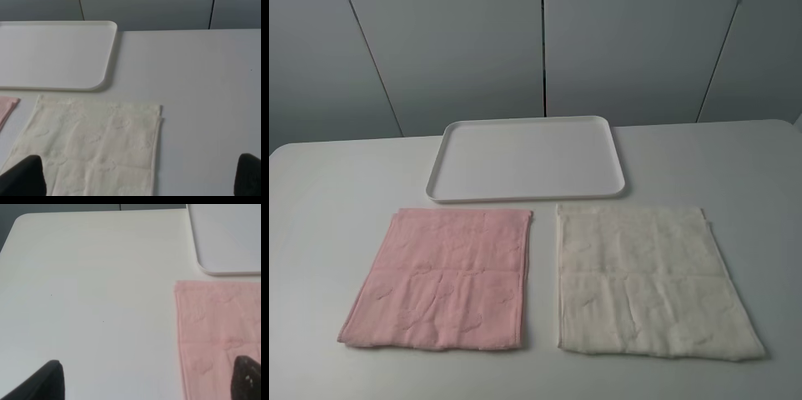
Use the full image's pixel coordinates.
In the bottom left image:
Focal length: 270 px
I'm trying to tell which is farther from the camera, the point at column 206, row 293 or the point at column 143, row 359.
The point at column 206, row 293.
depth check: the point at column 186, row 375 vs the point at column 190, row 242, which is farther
The point at column 190, row 242 is the more distant one.
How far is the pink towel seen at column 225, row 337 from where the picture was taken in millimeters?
About 411 mm from the camera.
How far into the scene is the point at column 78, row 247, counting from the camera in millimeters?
565 mm or so.
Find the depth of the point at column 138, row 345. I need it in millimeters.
Maybe 415 mm.
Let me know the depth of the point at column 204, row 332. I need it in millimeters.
I'd say 420 mm.
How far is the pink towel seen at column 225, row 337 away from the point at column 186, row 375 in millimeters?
The distance is about 88 mm.
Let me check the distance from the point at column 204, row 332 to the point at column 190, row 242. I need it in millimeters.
Just about 226 mm.
